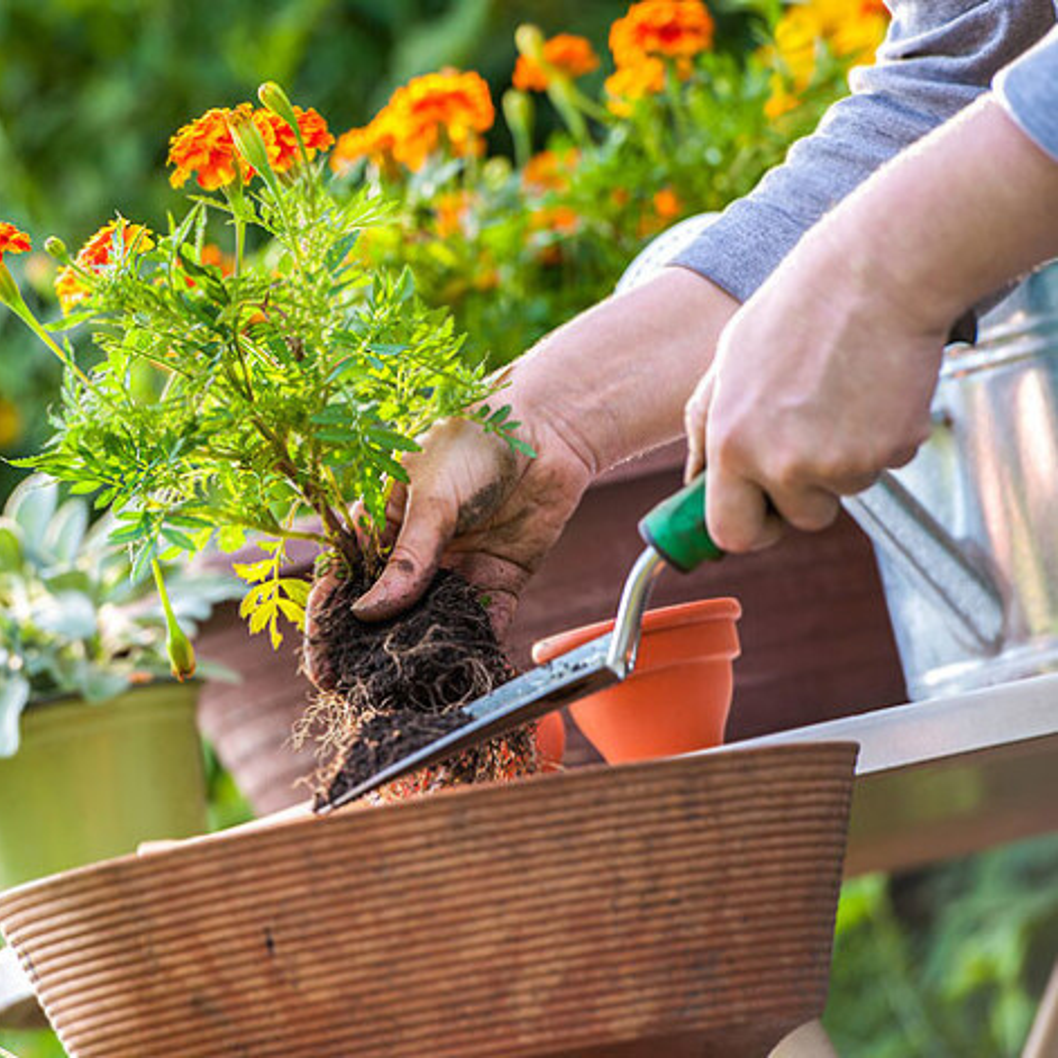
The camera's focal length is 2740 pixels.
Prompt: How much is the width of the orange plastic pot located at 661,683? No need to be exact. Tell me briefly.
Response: About 0.1 m.

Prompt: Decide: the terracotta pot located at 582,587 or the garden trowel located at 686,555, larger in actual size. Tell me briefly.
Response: The terracotta pot is bigger in reality.

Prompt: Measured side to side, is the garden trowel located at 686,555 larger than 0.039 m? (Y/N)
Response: Y

